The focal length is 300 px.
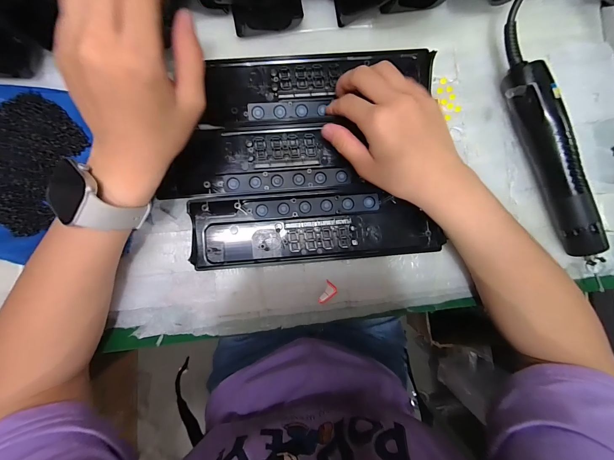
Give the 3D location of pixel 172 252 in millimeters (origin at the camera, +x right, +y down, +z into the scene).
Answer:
(-135, 23, 296)

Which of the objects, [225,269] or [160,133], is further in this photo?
[225,269]

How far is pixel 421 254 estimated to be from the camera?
30.6 cm

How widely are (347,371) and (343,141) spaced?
303mm

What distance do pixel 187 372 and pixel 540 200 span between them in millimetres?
1121

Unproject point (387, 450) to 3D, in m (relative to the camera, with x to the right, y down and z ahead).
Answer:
(0.066, 0.181, 0.242)

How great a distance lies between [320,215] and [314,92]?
0.13 meters

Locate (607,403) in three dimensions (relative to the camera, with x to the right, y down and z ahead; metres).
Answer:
(0.238, 0.138, 0.234)

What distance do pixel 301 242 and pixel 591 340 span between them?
0.28 meters

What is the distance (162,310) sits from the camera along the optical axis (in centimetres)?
30.1

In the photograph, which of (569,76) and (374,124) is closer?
(374,124)

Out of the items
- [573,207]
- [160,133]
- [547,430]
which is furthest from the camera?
[573,207]

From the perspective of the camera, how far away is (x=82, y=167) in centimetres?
21.0

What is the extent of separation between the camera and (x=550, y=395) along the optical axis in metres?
0.24

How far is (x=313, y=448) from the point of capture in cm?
26.3

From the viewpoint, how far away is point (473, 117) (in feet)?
1.02

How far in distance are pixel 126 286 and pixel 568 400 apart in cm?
40.3

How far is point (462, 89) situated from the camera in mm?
309

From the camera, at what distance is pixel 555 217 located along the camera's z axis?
30.3 cm

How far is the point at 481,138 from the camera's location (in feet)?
1.02

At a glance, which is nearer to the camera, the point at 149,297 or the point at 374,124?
the point at 374,124

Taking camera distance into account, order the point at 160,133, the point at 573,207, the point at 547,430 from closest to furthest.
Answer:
the point at 160,133 < the point at 547,430 < the point at 573,207

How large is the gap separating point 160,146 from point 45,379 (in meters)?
0.21
